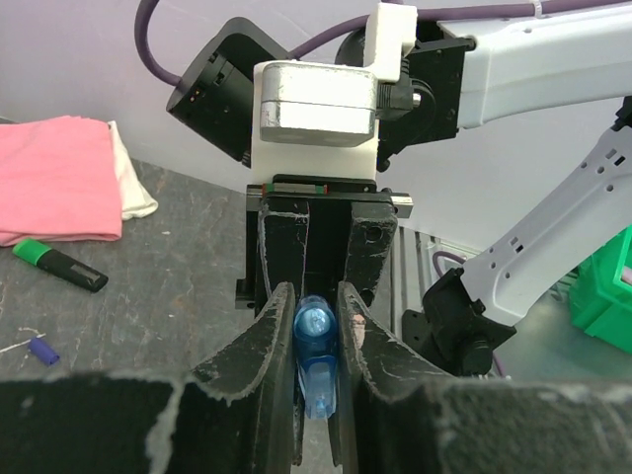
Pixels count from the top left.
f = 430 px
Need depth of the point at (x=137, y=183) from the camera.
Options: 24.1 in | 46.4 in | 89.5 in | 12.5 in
24.1 in
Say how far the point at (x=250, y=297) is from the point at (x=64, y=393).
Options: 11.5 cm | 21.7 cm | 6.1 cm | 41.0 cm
21.7 cm
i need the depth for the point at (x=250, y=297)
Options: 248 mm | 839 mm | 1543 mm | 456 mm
248 mm
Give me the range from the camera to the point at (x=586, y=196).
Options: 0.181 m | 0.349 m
0.349 m
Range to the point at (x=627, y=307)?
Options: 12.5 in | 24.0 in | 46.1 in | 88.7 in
24.0 in
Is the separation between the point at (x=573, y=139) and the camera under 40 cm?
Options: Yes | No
No
